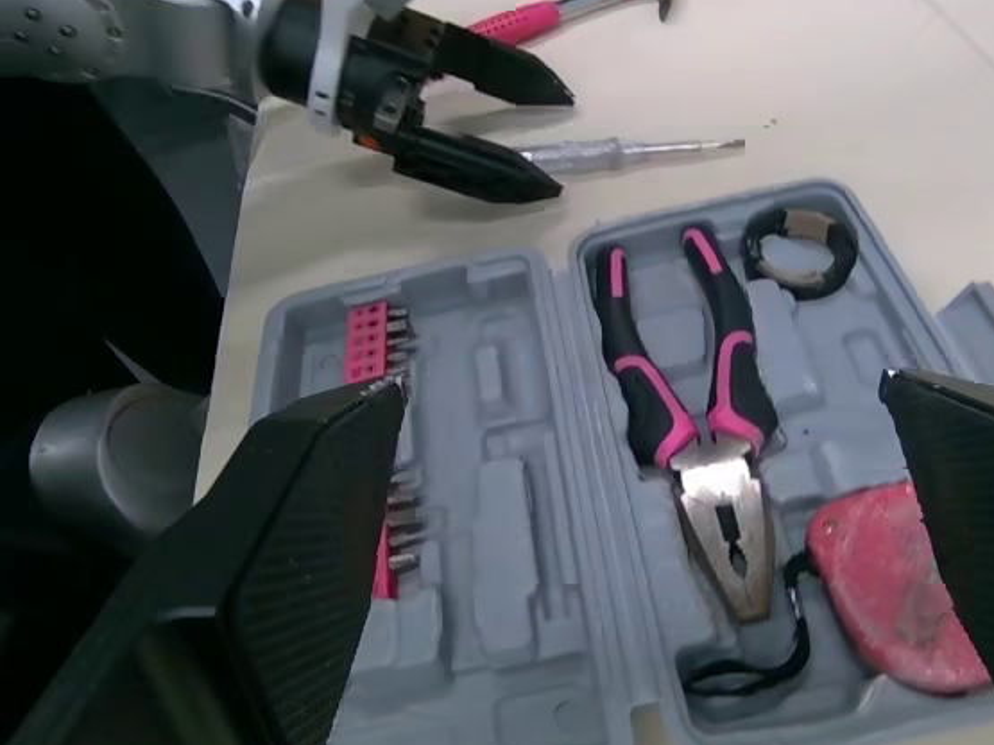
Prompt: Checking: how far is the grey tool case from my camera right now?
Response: Around 21.5 centimeters

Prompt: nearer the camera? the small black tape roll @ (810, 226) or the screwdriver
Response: The small black tape roll

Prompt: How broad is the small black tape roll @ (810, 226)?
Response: Around 4.2 centimeters

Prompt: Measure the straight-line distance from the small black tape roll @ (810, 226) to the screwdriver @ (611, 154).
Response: Around 11.0 centimeters

